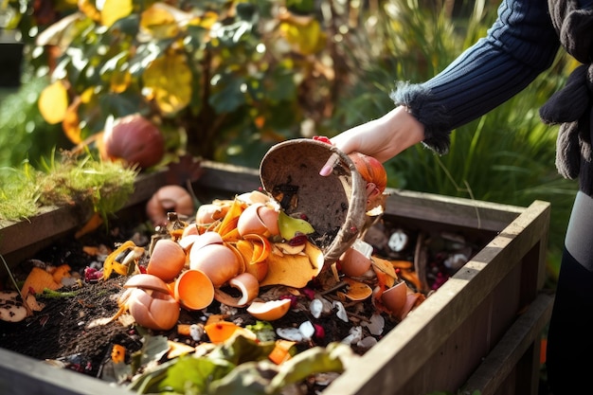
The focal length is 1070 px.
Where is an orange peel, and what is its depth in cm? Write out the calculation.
Pixel: (294, 268)
Opposite edges: (260, 282), (323, 258)
Size in pixels = sqrt((323 - 260)^2 + (282 - 258)^2) = 67 px
Real size ≈ 8.2 cm
Depth = focal length * real size / size in pixels = 1070 * 8.2 / 67 = 131.0 cm
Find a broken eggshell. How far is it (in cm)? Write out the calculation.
Pixel: (152, 302)
Opposite edges: (131, 277), (170, 328)
Size in pixels = sqrt((170 - 131)^2 + (328 - 277)^2) = 64 px
Real size ≈ 7.3 cm
Depth = focal length * real size / size in pixels = 1070 * 7.3 / 64 = 122.0 cm
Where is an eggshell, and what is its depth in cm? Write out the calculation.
Pixel: (215, 262)
Opposite edges: (189, 252), (241, 271)
Size in pixels = sqrt((241 - 189)^2 + (271 - 252)^2) = 55 px
Real size ≈ 6.4 cm
Depth = focal length * real size / size in pixels = 1070 * 6.4 / 55 = 124.5 cm
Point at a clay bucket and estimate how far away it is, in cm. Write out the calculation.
Pixel: (317, 191)
Opposite edges: (278, 143), (355, 239)
Size in pixels = sqrt((355 - 278)^2 + (239 - 143)^2) = 123 px
Real size ≈ 15.7 cm
Depth = focal length * real size / size in pixels = 1070 * 15.7 / 123 = 136.6 cm
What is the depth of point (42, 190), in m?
1.495
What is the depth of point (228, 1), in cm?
196.8
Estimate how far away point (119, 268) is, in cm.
137.8
